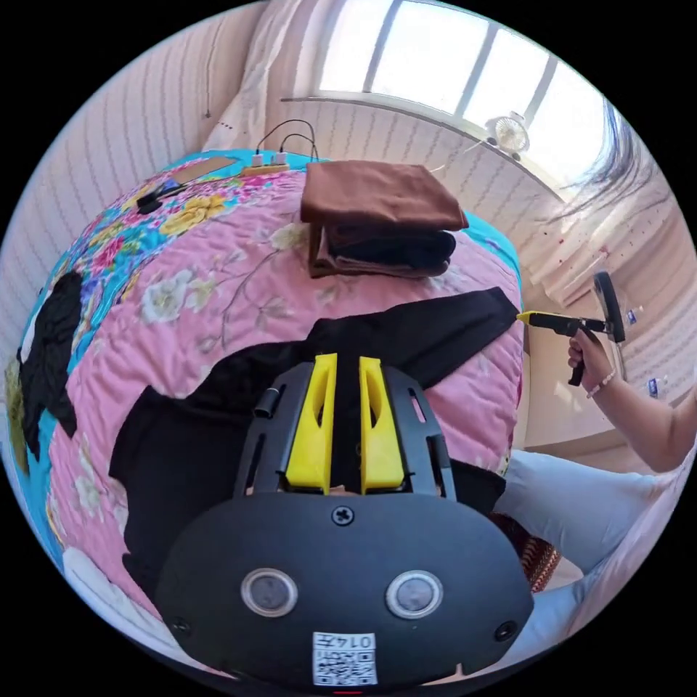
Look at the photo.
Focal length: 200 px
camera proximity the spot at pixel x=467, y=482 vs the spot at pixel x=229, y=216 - the spot at pixel x=467, y=482
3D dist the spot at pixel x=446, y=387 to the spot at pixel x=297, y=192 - 0.66 m
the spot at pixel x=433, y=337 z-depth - 0.33 m
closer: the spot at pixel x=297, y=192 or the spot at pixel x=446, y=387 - the spot at pixel x=446, y=387
